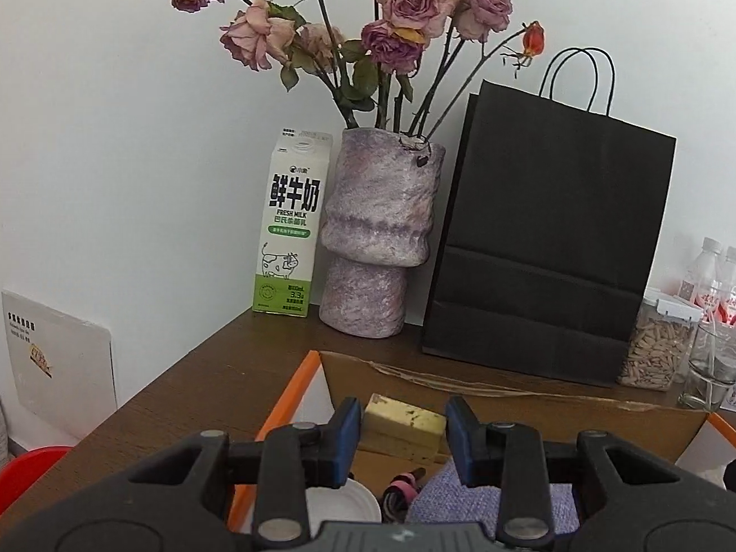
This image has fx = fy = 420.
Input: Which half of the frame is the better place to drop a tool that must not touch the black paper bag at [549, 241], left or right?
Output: left
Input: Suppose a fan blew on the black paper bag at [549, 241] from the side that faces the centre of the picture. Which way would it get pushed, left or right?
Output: right
